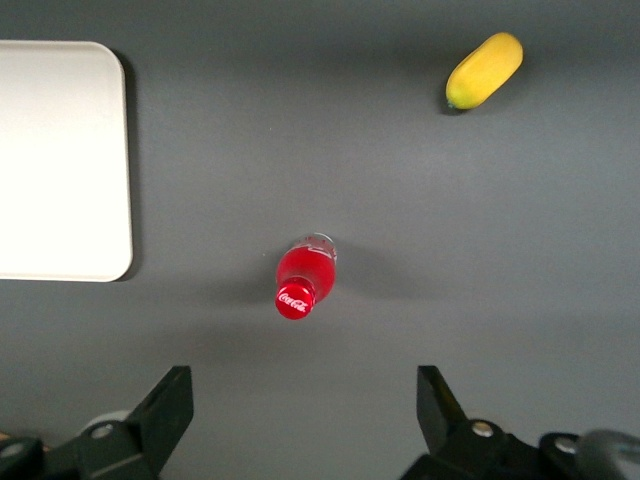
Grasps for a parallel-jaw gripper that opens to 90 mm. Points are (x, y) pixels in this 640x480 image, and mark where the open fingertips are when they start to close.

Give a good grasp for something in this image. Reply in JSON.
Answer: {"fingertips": [[458, 52], [499, 98]]}

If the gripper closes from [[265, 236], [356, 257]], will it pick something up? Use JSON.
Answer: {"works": false, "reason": "misses"}

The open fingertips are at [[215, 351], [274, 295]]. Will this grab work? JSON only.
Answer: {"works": false, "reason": "finger_hits_object"}

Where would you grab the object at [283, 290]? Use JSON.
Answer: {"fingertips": [[270, 271], [333, 292]]}

